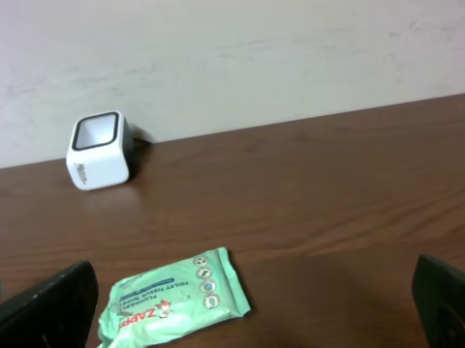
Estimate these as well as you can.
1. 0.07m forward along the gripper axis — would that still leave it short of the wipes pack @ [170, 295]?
yes
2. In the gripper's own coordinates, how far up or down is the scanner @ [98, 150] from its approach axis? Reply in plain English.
Go 0.093m down.
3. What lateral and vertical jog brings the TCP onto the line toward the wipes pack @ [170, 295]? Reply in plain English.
Shift 0.068m to the left and 0.133m down.
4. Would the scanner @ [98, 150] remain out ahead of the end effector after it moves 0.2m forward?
yes
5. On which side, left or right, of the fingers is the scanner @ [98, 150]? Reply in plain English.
Left, that's it.
